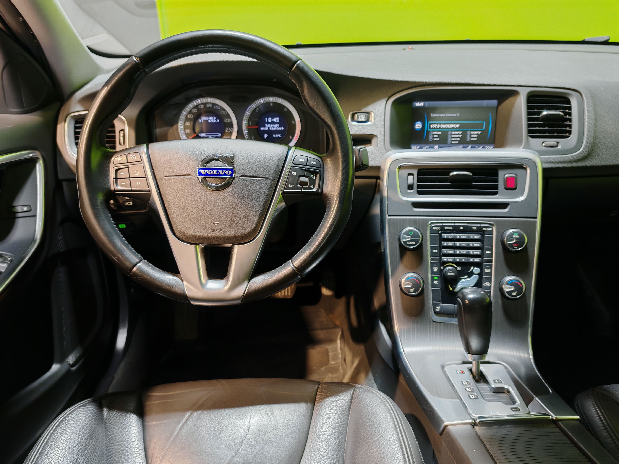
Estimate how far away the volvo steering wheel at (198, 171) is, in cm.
67.3
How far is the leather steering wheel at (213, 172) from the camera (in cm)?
67.3
